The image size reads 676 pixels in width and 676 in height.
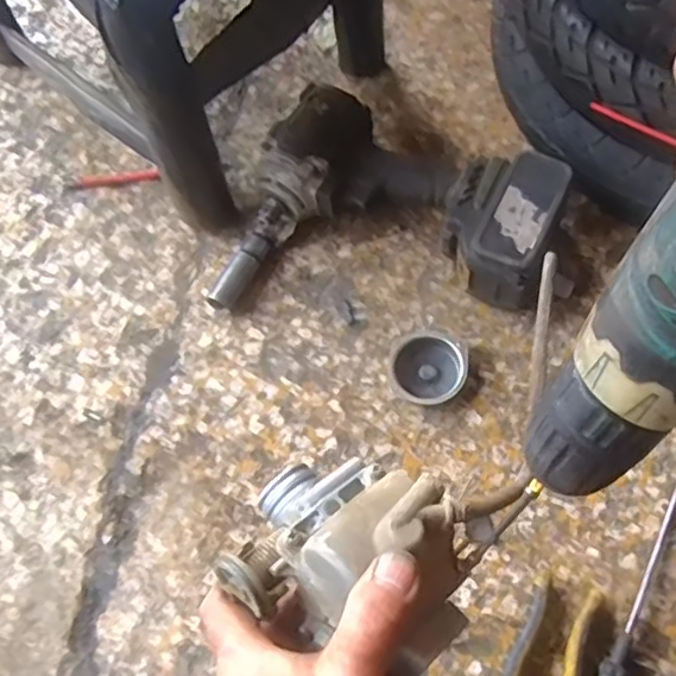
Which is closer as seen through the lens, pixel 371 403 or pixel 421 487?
pixel 421 487

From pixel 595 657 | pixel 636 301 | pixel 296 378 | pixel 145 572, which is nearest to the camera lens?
pixel 636 301

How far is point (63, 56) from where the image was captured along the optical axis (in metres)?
0.76

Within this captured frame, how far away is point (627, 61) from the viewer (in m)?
0.50

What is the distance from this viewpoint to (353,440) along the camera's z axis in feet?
1.84

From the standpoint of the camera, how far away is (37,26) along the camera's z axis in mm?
776

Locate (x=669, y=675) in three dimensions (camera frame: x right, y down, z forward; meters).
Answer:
(0.227, 0.232, 0.462)

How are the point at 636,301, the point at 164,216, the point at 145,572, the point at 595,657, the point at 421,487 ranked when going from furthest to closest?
1. the point at 164,216
2. the point at 145,572
3. the point at 595,657
4. the point at 421,487
5. the point at 636,301

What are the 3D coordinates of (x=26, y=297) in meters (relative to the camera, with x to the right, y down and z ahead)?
(-0.259, -0.032, 0.643)

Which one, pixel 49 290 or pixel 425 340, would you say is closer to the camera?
pixel 425 340

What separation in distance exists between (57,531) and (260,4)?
0.42 metres

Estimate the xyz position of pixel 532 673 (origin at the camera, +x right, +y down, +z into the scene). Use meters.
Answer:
(0.135, 0.232, 0.475)

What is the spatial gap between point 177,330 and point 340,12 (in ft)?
1.02

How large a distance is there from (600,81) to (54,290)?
0.47 meters

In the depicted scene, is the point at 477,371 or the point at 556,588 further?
the point at 477,371

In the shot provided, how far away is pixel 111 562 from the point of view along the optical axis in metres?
0.54

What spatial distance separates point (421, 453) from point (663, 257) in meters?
0.39

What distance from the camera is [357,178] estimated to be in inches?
23.75

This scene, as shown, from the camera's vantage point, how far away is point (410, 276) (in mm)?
616

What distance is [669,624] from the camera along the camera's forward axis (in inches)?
18.82

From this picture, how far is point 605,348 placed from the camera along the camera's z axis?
0.21 m

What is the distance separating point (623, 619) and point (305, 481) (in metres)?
0.29

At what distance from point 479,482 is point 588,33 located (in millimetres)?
334
